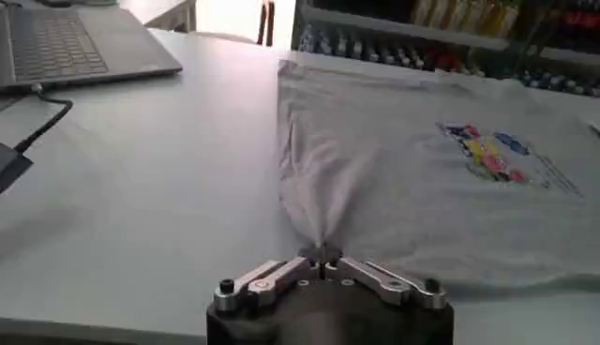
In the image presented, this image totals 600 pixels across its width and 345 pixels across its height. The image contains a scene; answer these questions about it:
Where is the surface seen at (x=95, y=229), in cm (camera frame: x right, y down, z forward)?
(-17.2, 4.4, 25.7)

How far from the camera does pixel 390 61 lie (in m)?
1.366

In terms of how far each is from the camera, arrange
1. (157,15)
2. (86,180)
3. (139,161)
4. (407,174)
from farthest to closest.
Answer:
1. (157,15)
2. (407,174)
3. (139,161)
4. (86,180)

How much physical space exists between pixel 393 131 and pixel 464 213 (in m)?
0.163

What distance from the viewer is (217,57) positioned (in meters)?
0.577

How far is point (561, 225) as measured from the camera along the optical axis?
0.344m

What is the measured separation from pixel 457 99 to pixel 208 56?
475 millimetres

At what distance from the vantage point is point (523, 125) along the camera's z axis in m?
0.537

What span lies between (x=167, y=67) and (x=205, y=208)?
0.986 feet

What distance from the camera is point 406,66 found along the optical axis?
1.368 metres

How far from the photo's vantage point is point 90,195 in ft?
0.933

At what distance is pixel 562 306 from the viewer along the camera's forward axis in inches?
10.55

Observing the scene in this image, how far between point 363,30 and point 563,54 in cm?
86.5

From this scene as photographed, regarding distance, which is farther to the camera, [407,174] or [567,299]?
[407,174]

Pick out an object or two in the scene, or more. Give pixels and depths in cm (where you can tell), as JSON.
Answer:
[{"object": "shirt", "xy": [422, 198], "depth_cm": 34.3}, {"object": "cable", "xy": [50, 126]}]

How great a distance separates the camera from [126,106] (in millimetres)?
407

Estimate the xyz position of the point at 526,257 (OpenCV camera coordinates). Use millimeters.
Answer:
(219, 78, 298)

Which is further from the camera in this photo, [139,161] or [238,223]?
[139,161]
